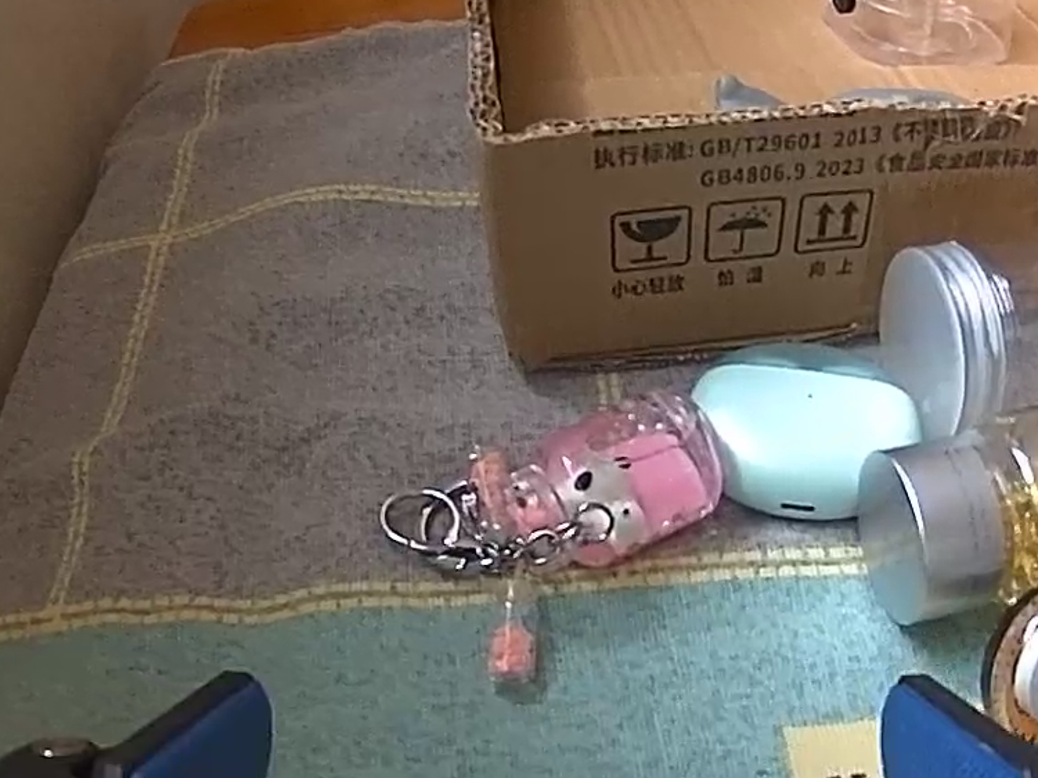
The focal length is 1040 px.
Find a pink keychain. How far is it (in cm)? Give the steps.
Position in the image: (623, 478)
Edges: (486, 575), (701, 419)
Size in the image = √((701 − 486)² + (575 − 419)²) = 266 px
Real size ≈ 6.0 cm
Depth = focal length × real size ÷ size in the image = 1040 × 6.0 ÷ 266 = 23.5 cm
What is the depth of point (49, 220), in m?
0.345
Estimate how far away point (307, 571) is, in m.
0.238
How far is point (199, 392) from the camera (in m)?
0.274
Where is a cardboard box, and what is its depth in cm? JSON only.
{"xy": [653, 222], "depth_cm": 24.1}
